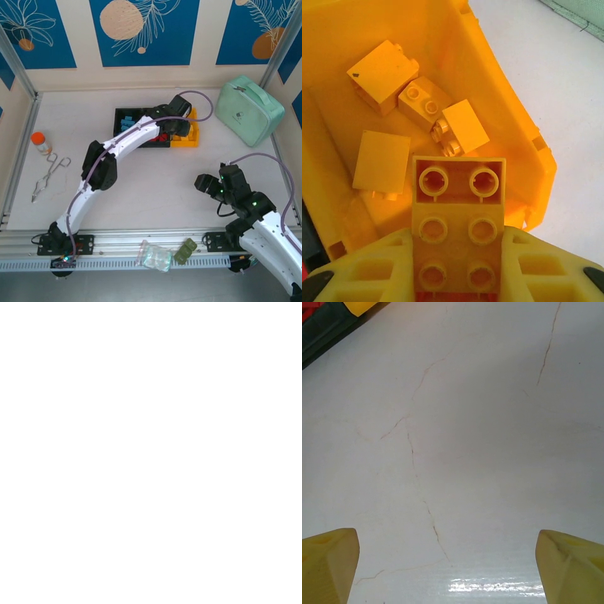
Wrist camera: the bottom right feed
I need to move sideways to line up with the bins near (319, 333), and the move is 0.138m left.
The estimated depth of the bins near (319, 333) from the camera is 0.265m.
